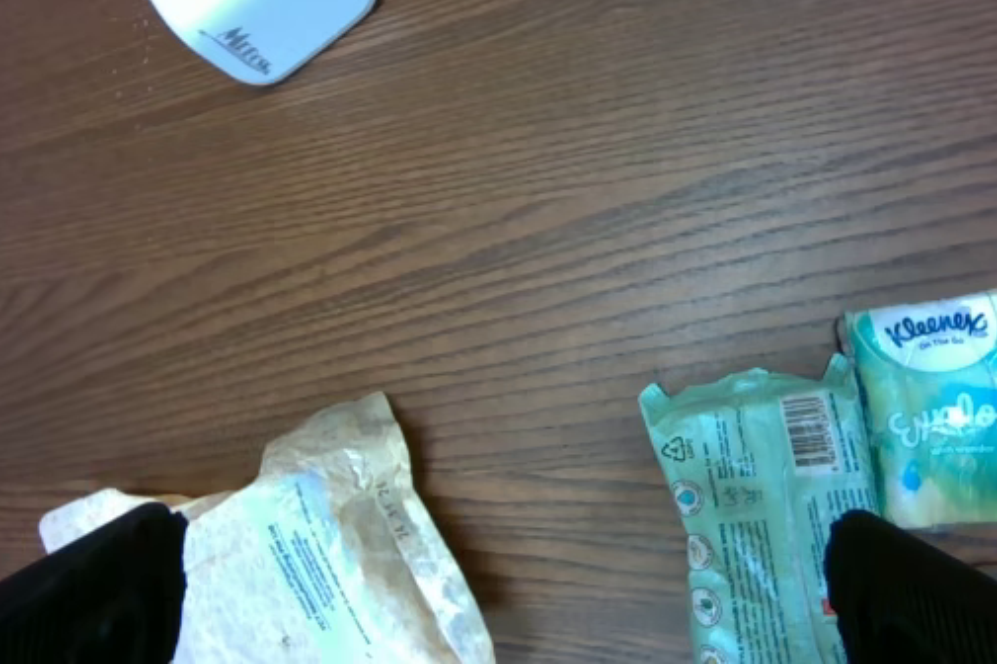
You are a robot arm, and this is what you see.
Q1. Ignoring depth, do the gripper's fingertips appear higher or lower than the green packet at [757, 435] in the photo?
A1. lower

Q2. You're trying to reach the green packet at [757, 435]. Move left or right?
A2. right

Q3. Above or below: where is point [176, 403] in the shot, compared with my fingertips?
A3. above

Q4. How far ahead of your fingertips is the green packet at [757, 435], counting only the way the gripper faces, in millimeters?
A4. 120 millimeters

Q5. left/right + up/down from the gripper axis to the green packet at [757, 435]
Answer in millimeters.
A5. 85 millimeters to the right and 68 millimeters down

